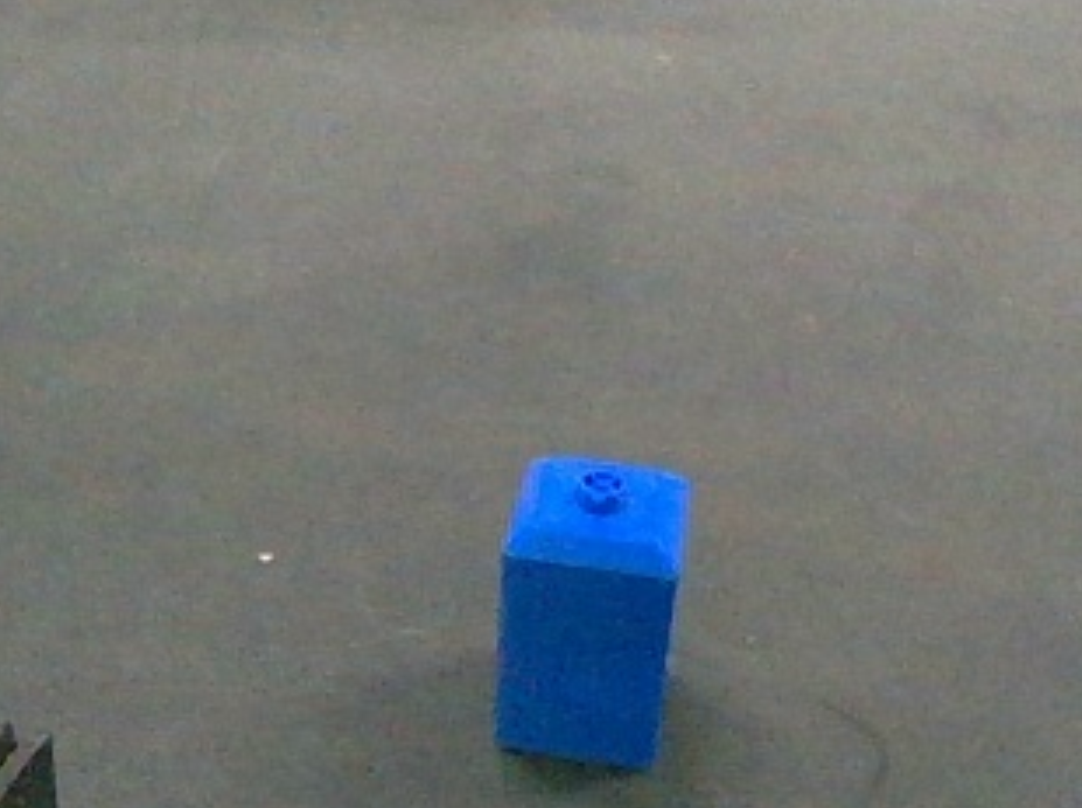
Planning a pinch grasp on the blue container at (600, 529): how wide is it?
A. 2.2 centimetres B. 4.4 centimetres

B.

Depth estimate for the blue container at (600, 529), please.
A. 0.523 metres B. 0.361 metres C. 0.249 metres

B.

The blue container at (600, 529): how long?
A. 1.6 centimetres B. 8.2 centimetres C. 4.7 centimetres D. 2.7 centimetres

B.

